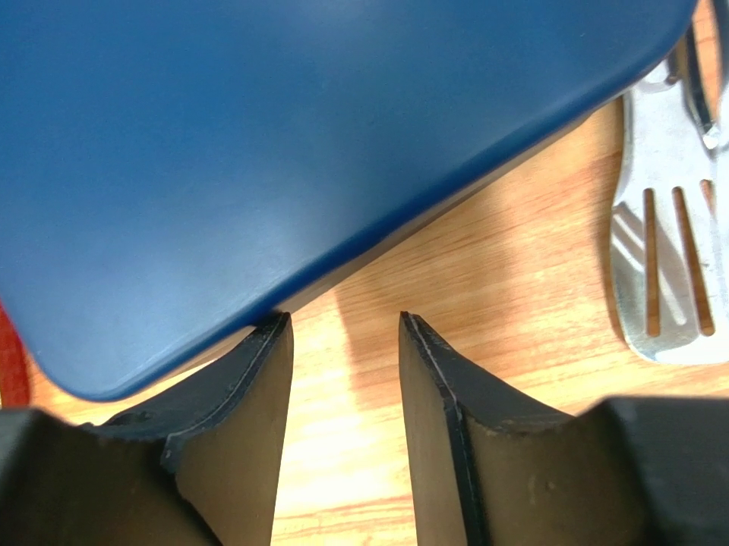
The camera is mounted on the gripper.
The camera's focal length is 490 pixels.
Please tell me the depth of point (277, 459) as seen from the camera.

I'd estimate 11.7 cm.

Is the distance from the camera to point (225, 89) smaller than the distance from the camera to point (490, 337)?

yes

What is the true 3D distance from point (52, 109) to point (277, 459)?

Around 10.6 cm, point to point.

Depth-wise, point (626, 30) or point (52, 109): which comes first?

Point (626, 30) is closer to the camera.

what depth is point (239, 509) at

That's 7.8 cm.

